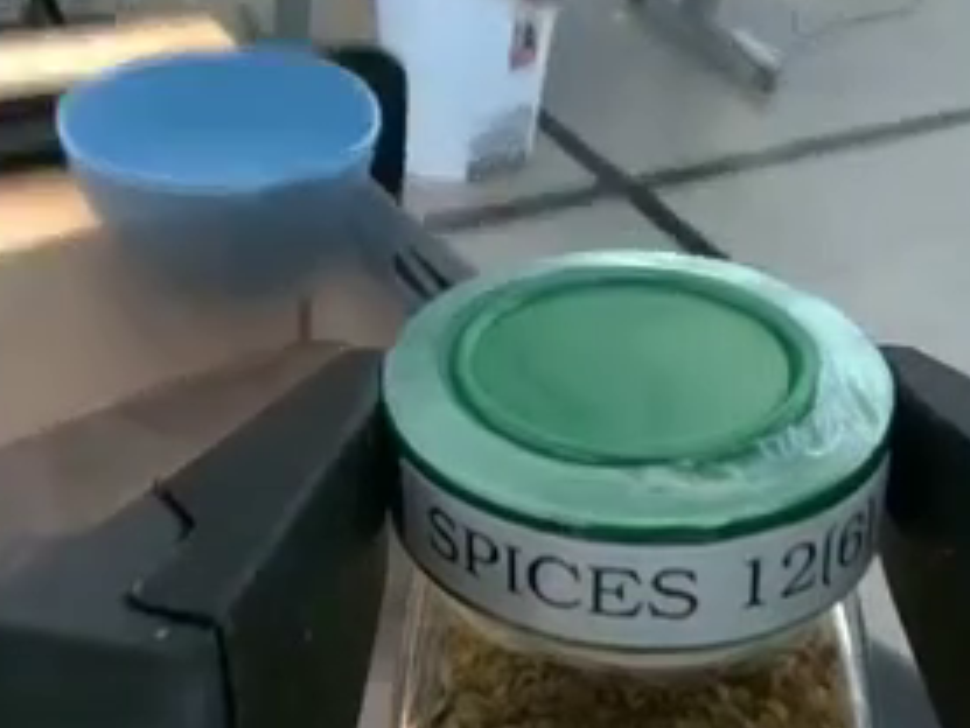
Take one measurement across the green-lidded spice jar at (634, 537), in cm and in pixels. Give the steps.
True size ~ 3.7 cm
Opposite edges: (400, 537), (873, 537)
Size in pixels = 873 - 400 = 473 px
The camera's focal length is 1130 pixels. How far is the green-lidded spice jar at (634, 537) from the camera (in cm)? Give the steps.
Depth = focal length * true size / size in pixels = 1130 * 3.7 / 473 = 8.8 cm
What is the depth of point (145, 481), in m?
0.428
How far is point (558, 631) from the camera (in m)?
0.085
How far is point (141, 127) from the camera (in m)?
0.562
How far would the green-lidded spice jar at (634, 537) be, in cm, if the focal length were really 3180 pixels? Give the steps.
Depth = focal length * true size / size in pixels = 3180 * 3.7 / 473 = 24.9 cm
